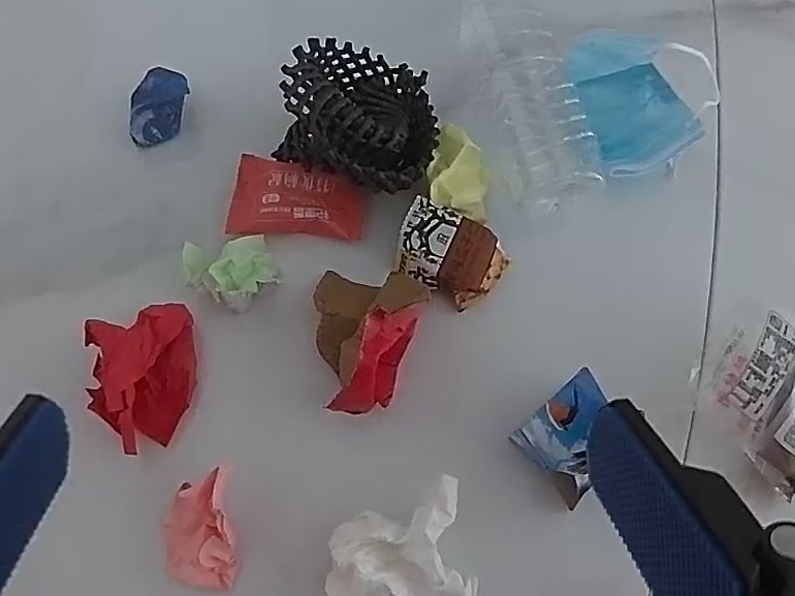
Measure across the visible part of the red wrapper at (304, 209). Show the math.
Real size ≈ 8.2 cm
Opposite edges: (232, 194), (363, 222)
Size in the image = √((363 - 232)² + (222 - 194)²) = 134 px
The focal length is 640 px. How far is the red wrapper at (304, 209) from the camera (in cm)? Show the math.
Depth = focal length · real size / size in the image = 640 · 8.2 / 134 = 39.2 cm
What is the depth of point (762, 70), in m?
0.456
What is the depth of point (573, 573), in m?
0.280
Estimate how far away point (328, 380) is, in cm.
34.5
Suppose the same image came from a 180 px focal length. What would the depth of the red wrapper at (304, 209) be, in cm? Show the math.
Depth = focal length · real size / size in the image = 180 · 8.2 / 134 = 11.0 cm
